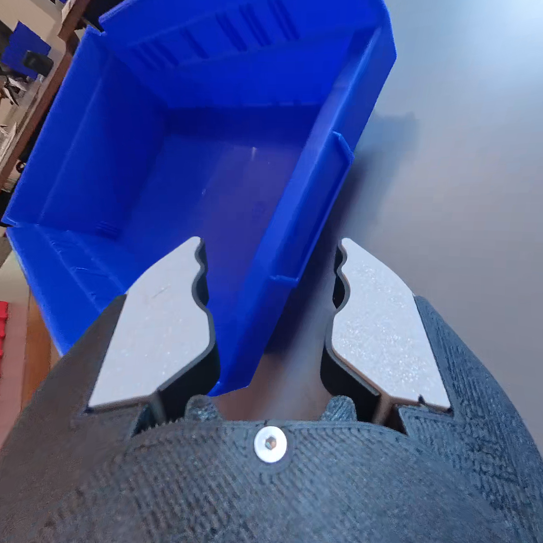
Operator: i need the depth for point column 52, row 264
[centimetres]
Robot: Somewhere near 21.0 centimetres.
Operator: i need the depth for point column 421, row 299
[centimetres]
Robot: Somewhere near 9.0 centimetres.
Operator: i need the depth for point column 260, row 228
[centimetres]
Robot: Somewhere near 20.8 centimetres.
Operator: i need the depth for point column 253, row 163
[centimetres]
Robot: Somewhere near 22.9 centimetres.
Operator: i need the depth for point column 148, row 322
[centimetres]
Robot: Somewhere near 8.1 centimetres.
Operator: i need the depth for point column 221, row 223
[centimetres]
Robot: Somewhere near 23.5 centimetres.
